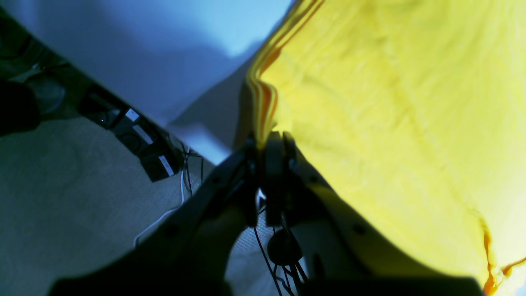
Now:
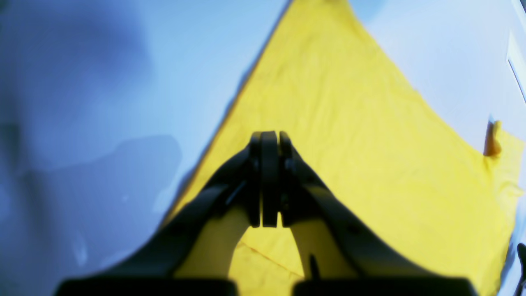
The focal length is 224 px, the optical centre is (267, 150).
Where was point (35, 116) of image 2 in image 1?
out of view
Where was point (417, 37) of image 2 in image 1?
out of view
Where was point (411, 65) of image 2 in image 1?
out of view
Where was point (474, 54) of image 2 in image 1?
out of view
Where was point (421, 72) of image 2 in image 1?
out of view
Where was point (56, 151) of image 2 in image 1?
out of view
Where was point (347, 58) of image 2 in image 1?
out of view
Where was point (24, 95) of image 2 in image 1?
out of view
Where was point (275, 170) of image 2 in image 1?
on the gripper
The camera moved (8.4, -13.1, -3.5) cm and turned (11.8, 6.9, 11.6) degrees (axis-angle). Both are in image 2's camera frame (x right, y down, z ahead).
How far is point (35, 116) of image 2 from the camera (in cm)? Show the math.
Same point in image 1: out of view, so can't triangulate
Estimated depth ~ 15.9 cm
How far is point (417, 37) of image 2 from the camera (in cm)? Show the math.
Same point in image 1: out of view, so can't triangulate
Estimated depth ~ 30.8 cm
